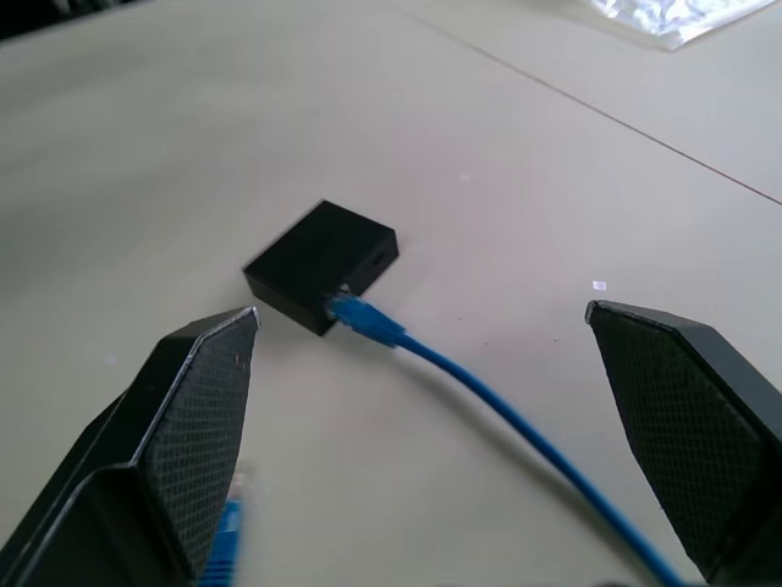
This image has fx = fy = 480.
Q: Which should you avoid if you want the larger object, the plugged connector or the small black box at <335, 247>?
A. the plugged connector B. the small black box
A: A. the plugged connector
Q: With a single light equally far from each, which of the plugged connector or the small black box at <335, 247> would shade a tinier patch of the surface behind it?
A. the small black box B. the plugged connector
A: B. the plugged connector
